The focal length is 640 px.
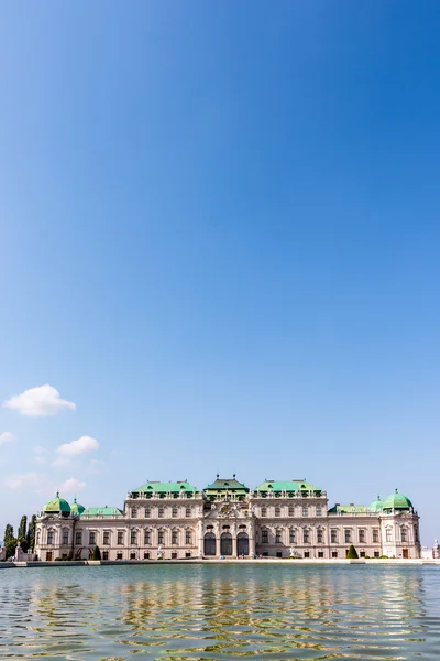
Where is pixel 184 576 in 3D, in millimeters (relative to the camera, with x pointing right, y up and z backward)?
(-3340, -22970, -59719)

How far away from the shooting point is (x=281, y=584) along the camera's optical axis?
1753 inches

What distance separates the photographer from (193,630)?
65.7 ft

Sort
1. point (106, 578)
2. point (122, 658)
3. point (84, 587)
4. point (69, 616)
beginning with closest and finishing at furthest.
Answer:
point (122, 658), point (69, 616), point (84, 587), point (106, 578)

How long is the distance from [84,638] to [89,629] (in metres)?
2.07

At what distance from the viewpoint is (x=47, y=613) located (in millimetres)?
26328

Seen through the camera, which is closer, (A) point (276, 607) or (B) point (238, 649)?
(B) point (238, 649)

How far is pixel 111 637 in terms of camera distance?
744 inches

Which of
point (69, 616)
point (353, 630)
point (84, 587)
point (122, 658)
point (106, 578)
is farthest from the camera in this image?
point (106, 578)

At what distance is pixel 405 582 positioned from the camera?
48.5m

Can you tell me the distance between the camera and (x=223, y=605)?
28.1 metres

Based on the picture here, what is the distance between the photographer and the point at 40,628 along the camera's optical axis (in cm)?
2117

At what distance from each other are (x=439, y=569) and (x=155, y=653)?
238 feet

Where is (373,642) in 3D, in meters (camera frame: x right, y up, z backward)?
(4.20, -8.53, -17.48)

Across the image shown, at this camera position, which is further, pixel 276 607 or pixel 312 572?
pixel 312 572

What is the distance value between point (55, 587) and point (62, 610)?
63.9ft

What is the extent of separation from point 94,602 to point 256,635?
15.4 meters

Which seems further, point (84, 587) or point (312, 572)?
point (312, 572)

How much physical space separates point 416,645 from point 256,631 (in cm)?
479

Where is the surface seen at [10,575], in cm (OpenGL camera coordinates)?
(-2233, -2609, -6812)

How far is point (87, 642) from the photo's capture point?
1789cm

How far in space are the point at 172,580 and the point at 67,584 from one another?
8800 mm

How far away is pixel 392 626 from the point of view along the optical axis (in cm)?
2100
